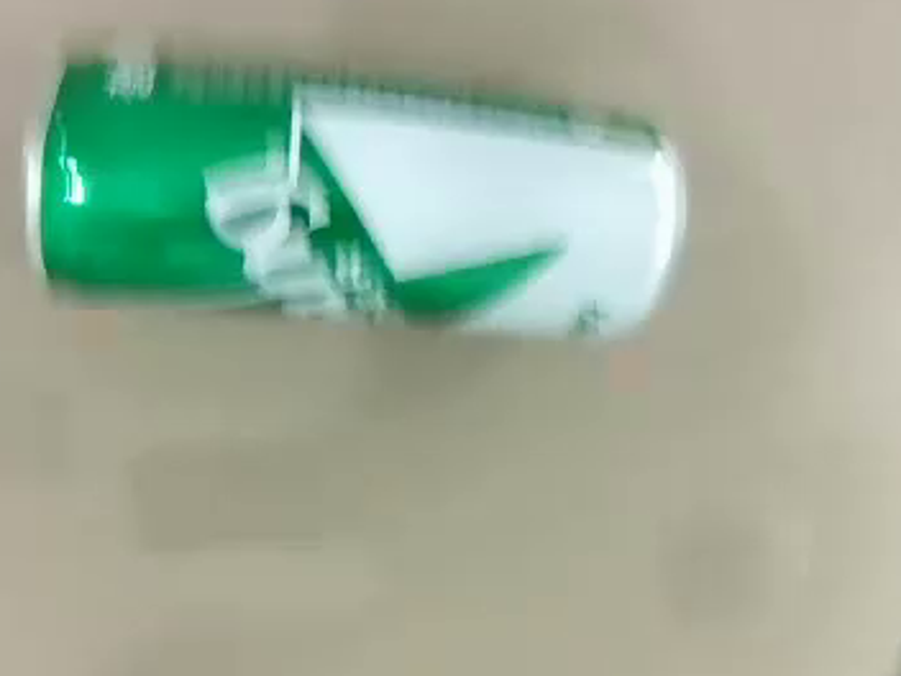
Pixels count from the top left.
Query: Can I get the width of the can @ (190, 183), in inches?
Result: Around 1.9 in, I'd say.
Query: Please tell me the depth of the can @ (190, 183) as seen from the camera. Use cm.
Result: Roughly 16.2 cm.
